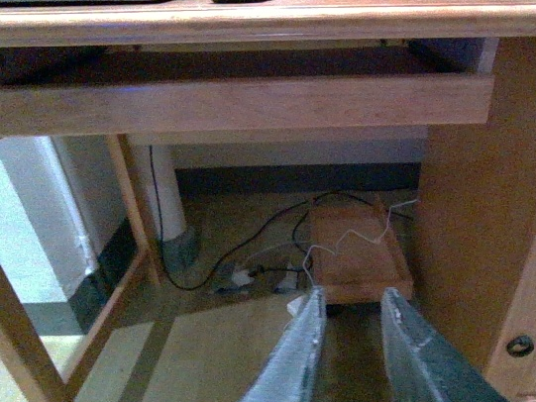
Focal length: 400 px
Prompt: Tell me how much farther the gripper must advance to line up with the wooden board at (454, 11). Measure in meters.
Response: Approx. 0.304 meters.

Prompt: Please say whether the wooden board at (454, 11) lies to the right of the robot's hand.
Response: Yes.

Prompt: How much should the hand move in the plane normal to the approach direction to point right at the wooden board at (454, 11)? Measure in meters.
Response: Right by 0.109 meters, up by 0.052 meters.

